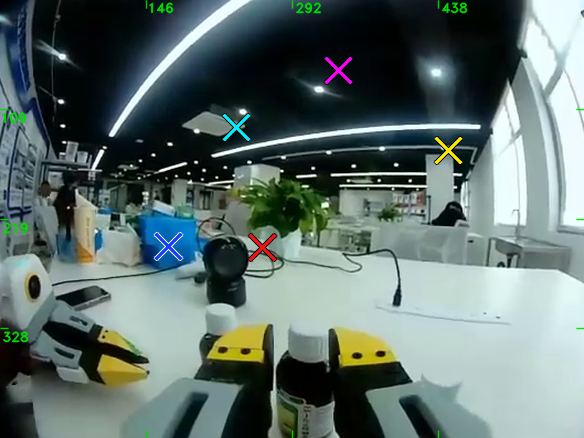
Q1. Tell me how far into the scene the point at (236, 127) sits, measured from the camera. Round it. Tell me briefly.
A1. That's 4.1 m.

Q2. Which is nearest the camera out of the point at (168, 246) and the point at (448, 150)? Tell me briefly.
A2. The point at (168, 246) is nearer the lens.

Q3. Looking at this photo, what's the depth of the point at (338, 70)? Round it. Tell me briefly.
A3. 2.5 m or so.

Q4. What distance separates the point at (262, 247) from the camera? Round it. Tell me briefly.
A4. About 1.2 m.

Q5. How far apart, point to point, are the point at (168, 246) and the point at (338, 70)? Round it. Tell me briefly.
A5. 3.0 m or so.

